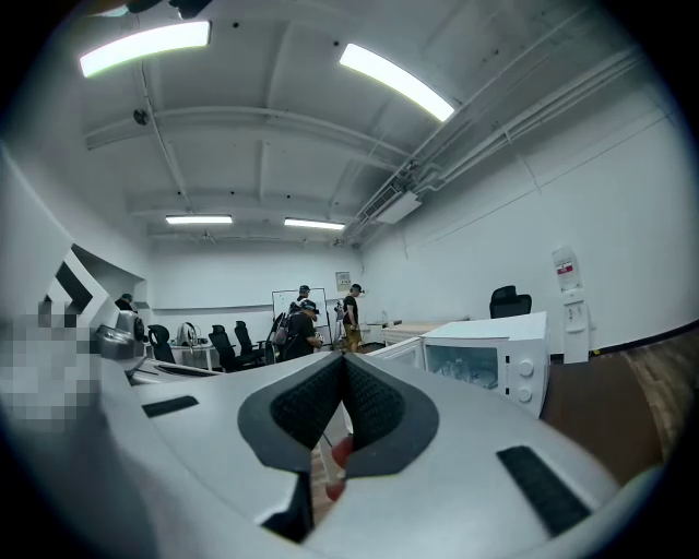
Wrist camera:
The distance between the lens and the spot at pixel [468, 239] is 2.3m.
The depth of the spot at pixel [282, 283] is 3.9m.
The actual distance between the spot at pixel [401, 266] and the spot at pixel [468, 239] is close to 1.6m.
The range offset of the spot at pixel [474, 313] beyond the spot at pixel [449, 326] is 1.5m.
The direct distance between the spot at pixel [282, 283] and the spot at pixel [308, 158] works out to 2.8m.
